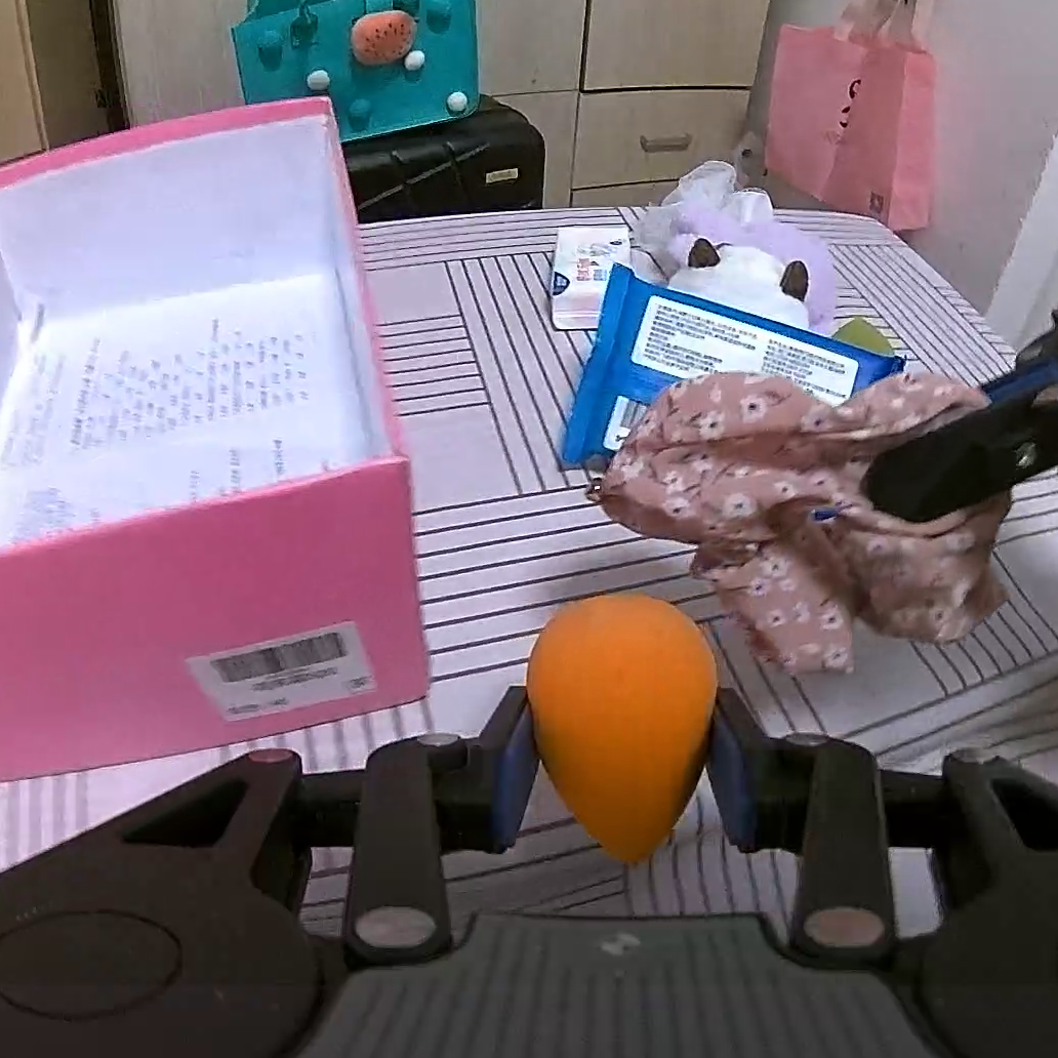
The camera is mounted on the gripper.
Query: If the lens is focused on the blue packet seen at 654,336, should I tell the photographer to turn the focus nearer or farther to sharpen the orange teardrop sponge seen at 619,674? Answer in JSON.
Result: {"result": "nearer"}
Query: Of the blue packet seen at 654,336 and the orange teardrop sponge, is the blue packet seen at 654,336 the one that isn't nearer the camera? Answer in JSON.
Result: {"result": "yes"}
